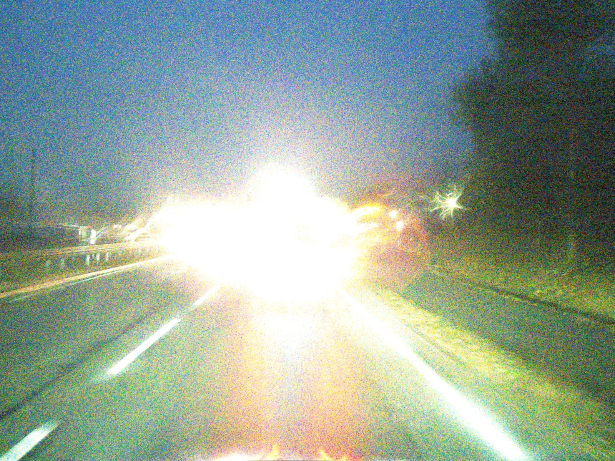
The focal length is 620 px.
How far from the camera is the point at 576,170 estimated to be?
1861 centimetres

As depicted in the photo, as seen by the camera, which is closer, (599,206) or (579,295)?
(579,295)

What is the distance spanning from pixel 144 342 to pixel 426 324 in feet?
13.8

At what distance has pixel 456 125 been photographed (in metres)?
30.4

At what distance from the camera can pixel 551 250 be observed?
64.8 ft

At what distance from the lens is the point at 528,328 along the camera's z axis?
9.37 m

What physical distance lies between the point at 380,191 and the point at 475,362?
207ft

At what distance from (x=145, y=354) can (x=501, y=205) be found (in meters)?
23.0

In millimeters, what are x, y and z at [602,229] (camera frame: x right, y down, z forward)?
(8306, -18, 17688)

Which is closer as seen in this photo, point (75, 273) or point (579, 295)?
point (579, 295)

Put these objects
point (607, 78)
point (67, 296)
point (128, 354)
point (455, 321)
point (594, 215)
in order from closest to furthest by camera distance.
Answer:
point (128, 354)
point (455, 321)
point (67, 296)
point (607, 78)
point (594, 215)

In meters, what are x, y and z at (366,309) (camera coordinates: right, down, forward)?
(1.18, 1.49, 12.41)

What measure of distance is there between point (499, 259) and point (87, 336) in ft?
61.0

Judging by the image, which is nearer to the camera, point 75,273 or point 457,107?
point 75,273

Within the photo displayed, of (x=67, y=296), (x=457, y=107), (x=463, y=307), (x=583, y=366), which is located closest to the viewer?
(x=583, y=366)

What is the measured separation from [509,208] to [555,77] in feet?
35.9

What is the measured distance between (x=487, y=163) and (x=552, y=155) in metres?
10.4

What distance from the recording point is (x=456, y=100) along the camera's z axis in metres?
30.4

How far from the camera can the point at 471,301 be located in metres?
13.0

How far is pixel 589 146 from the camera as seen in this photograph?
17.5m

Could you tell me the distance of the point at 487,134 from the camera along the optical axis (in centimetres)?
2874

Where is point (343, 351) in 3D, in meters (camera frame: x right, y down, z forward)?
(0.45, 1.45, 7.83)

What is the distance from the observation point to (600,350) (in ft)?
25.6
